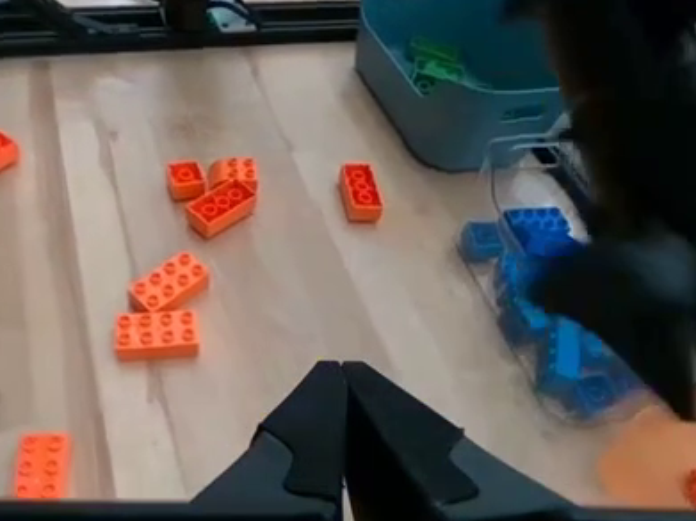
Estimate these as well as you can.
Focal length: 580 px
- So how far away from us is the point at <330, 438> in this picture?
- The point at <330, 438> sits about 7.2 centimeters away.
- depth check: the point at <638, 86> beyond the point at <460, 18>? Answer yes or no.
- No.
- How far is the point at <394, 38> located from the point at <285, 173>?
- Just about 28.1 centimeters.
